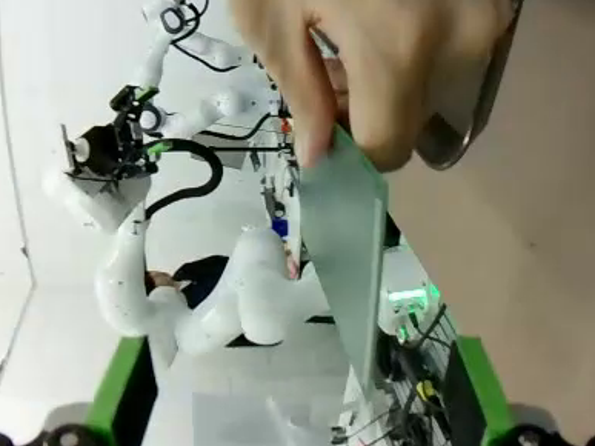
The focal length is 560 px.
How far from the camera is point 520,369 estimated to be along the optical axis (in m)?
0.556

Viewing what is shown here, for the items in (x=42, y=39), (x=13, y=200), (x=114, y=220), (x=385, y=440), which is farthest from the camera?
(x=13, y=200)

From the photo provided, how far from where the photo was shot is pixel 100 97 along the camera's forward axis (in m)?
3.052

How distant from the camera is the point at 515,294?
57.4cm

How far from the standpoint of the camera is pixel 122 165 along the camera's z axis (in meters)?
0.850

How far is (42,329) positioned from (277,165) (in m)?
2.016

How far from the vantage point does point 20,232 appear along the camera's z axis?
3.423 m

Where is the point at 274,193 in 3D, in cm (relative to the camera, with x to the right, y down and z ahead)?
(-11.7, -15.2, 279.7)

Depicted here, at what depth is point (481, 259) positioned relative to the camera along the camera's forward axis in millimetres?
647

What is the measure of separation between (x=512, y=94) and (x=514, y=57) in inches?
1.62

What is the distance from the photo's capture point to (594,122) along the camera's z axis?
0.434m

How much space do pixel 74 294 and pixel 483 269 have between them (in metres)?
3.599

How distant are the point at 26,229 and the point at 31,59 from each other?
1.190m

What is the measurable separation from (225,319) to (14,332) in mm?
2802

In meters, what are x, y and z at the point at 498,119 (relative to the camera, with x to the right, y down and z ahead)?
(0.233, -0.118, 0.599)

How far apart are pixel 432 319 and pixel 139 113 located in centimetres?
68.2

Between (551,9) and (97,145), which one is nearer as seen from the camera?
(551,9)

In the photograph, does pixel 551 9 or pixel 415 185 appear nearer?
pixel 551 9

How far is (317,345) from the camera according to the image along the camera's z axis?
3718 millimetres

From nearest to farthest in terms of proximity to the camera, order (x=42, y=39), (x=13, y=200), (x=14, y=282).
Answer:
(x=42, y=39)
(x=13, y=200)
(x=14, y=282)

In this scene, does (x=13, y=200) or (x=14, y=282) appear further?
(x=14, y=282)

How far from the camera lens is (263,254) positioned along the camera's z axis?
1.089 meters

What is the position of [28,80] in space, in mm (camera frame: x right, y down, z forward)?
(-1587, -824, 2902)
